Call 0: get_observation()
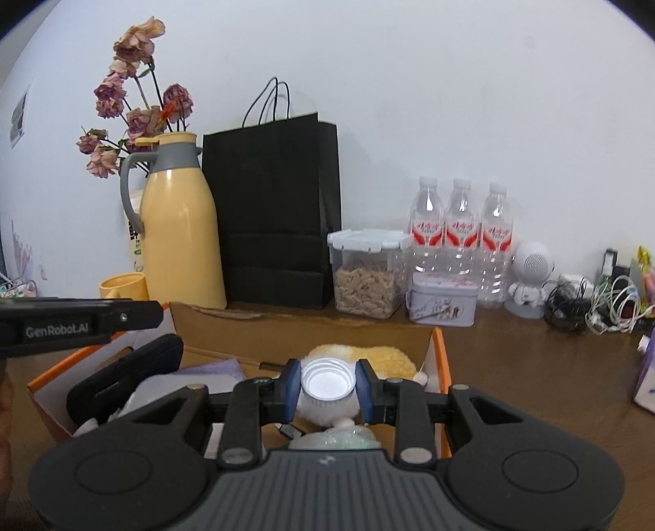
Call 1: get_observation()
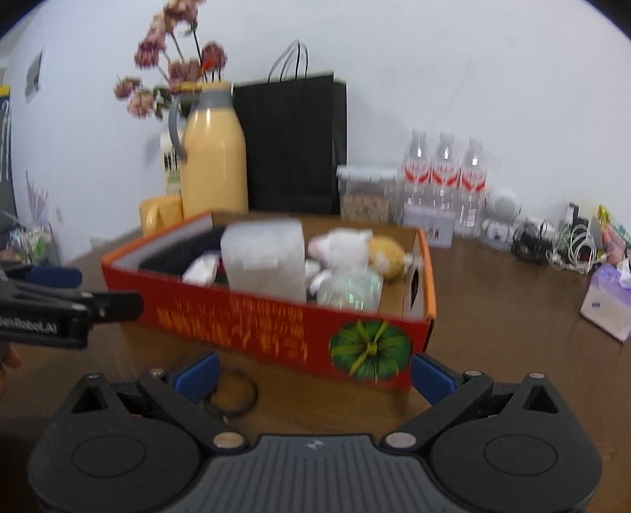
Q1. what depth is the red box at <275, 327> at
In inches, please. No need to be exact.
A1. ~8 inches

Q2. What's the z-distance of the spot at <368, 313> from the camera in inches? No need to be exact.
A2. ~7 inches

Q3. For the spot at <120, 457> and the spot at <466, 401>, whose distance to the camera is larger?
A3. the spot at <466, 401>

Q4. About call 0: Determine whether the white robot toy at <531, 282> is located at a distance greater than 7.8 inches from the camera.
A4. yep

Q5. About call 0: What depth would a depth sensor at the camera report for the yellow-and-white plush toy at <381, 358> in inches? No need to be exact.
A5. ~10 inches

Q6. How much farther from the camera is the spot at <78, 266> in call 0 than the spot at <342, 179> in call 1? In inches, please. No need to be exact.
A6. 16 inches

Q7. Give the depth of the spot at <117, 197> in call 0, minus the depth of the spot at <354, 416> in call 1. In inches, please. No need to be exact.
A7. 22 inches

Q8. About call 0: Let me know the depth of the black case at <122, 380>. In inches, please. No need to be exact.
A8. ~9 inches

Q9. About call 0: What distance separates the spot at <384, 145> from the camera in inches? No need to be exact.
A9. ~20 inches

